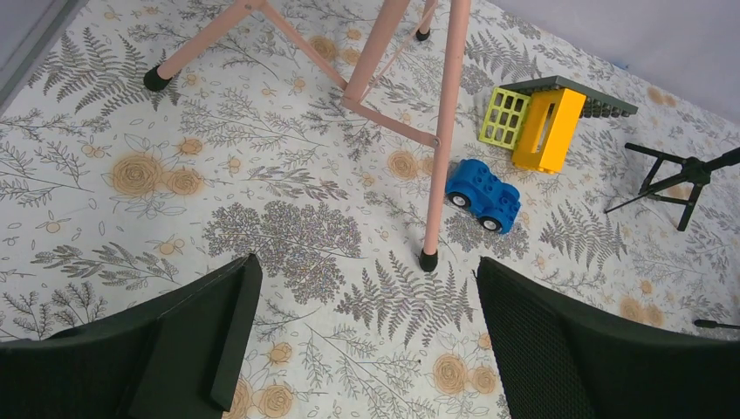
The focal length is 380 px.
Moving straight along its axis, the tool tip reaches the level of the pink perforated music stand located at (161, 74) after 25.5 centimeters.
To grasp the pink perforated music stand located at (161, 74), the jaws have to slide left.
